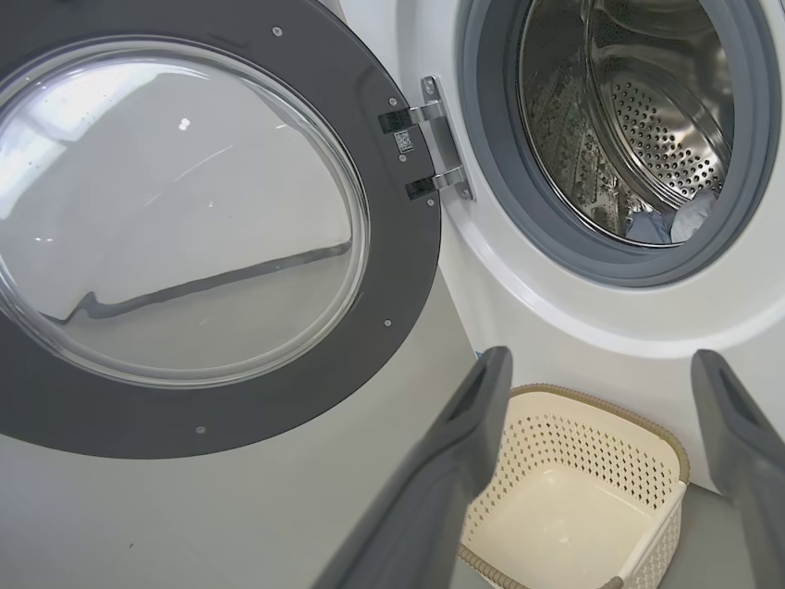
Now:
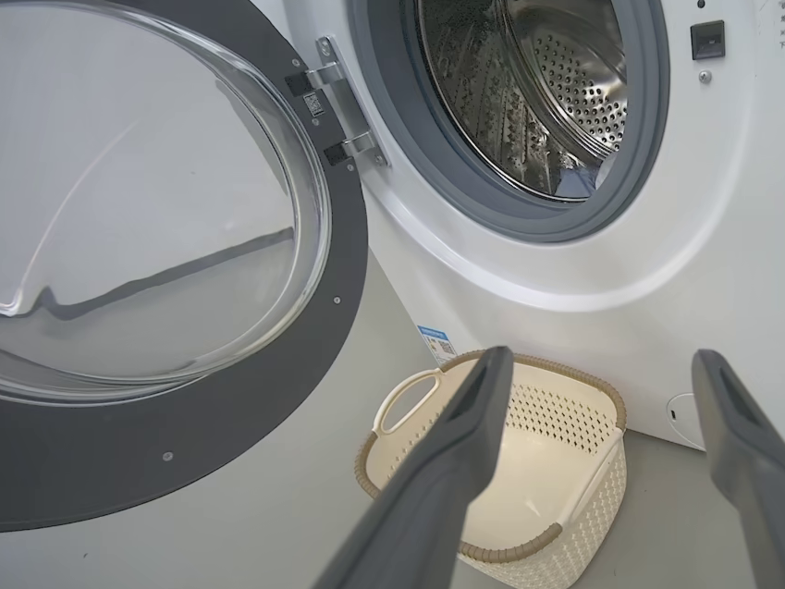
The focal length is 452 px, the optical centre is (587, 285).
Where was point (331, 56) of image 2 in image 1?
[434, 95]
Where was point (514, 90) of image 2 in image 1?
[589, 131]
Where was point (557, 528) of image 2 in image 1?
[618, 582]
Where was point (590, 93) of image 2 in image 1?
[663, 139]
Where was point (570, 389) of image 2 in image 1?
[629, 434]
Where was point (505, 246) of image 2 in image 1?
[578, 285]
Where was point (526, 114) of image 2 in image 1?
[598, 155]
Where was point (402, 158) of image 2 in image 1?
[488, 194]
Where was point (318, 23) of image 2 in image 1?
[426, 63]
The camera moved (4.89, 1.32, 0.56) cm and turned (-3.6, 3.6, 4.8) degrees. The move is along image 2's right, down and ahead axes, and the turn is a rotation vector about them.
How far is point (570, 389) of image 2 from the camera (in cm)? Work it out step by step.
In image 1: (629, 434)
Lens distortion: small
With the camera's turn undone = (629, 434) rotated by (3.6, -3.6, -4.8) degrees = (611, 400)
Parallax in x = 611 - 570 = 41 px
Pixels from centre = 611 - 587 = 24 px
Depth = (focal length * move right - pixels from centre * move ahead) / parallax = (452 * 4.89 - 24 * 0.56) / 41 = (2210.28 - 13.44) / 41 = 2196.84 / 41 = 53.6 cm
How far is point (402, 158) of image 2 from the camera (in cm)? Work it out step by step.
In image 1: (488, 194)
Lens distortion: small
With the camera's turn undone = (488, 194) rotated by (3.6, -3.6, -4.8) degrees = (447, 172)
Parallax in x = 447 - 402 = 45 px
Pixels from centre = 447 - 587 = -140 px
Depth = (focal length * move right - pixels from centre * move ahead) / parallax = (452 * 4.89 - (-140) * 0.56) / 45 = (2210.28 - (-78.4)) / 45 = 2288.68 / 45 = 50.9 cm
